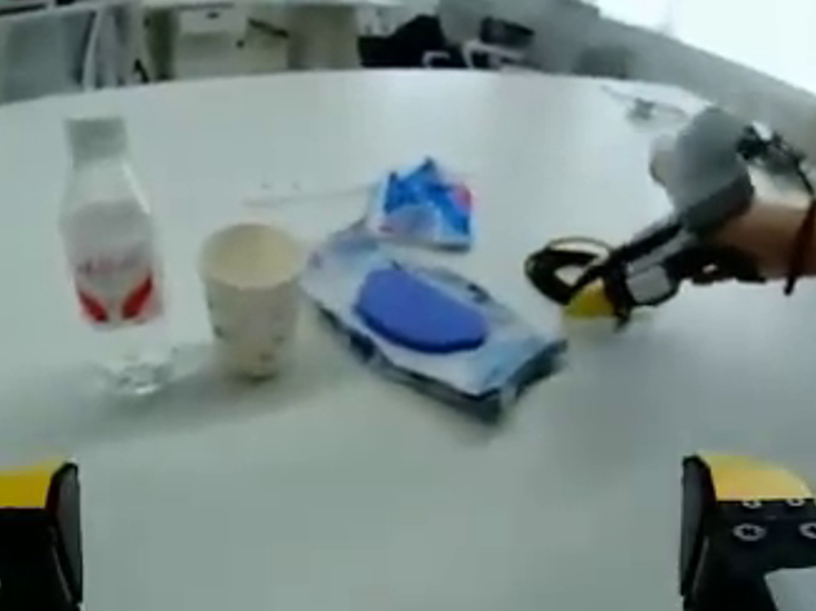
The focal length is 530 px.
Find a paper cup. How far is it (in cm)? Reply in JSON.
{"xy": [251, 261], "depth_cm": 32.5}
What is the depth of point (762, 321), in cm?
43.3
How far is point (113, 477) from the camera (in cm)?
25.4
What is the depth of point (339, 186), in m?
0.613
